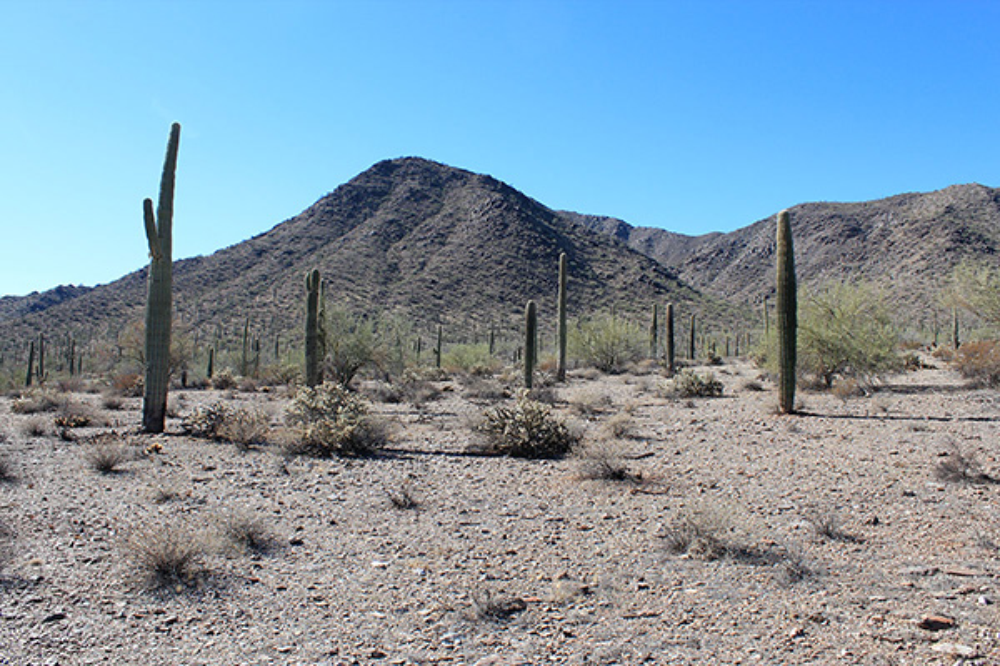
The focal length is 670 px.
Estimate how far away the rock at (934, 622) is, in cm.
410.5
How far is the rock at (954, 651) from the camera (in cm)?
377.7
